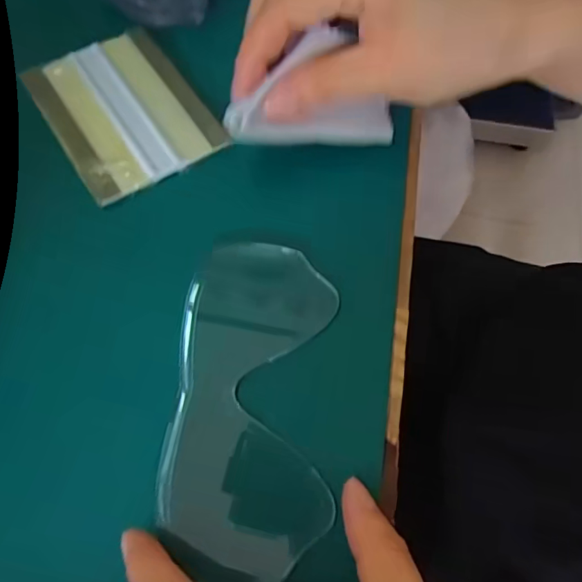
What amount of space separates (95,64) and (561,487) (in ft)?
1.220

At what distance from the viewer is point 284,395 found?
0.661 feet

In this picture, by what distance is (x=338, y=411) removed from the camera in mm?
202

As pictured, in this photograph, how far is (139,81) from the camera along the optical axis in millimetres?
262

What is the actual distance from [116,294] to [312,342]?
0.711 feet

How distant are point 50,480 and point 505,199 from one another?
1132mm

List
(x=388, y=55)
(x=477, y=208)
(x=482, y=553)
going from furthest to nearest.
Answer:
(x=477, y=208)
(x=482, y=553)
(x=388, y=55)

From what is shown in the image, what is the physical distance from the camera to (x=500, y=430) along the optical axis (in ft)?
1.061

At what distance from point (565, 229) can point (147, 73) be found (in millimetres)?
1192

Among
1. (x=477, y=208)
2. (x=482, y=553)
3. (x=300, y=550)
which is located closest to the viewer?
(x=300, y=550)

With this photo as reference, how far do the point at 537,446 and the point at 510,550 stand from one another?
0.219 ft

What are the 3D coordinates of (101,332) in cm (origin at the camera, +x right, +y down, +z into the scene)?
(-14.7, 3.2, 36.7)

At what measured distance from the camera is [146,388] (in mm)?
358

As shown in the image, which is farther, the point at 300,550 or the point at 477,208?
the point at 477,208

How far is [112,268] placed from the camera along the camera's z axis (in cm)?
37.2

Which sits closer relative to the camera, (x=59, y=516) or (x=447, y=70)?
(x=447, y=70)

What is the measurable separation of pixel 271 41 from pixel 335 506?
19.0cm

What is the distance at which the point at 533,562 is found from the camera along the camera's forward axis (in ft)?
0.920

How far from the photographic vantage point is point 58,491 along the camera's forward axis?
31.3cm

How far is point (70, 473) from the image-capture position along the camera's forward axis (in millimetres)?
322

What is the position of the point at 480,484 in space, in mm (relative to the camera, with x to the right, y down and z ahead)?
(123, 126, 309)

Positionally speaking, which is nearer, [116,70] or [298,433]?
[298,433]

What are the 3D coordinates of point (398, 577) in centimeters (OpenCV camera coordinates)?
(3.5, 9.2, 15.3)
